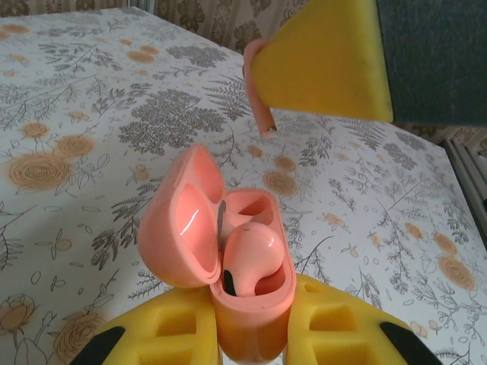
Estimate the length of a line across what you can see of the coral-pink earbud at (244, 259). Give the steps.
Actual size ≈ 1.4 cm
Edges: (223, 259), (283, 259)
Size in the image = 283 − 223 = 60 px
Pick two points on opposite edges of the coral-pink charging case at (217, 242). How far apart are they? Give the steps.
Actual size ≈ 3.9 cm
Edges: (154, 198), (293, 296)
Size in the image = √((293 − 154)² + (296 − 198)²) = 170 px
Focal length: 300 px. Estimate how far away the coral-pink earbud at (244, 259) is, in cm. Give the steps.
Depth = focal length × actual size ÷ size in the image = 300 × 1.4 ÷ 60 = 7.0 cm
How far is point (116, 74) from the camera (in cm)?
38.9
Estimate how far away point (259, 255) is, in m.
0.068
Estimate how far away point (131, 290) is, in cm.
18.9
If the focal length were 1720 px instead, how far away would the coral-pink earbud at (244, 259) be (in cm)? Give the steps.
Depth = focal length × actual size ÷ size in the image = 1720 × 1.4 ÷ 60 = 40.1 cm
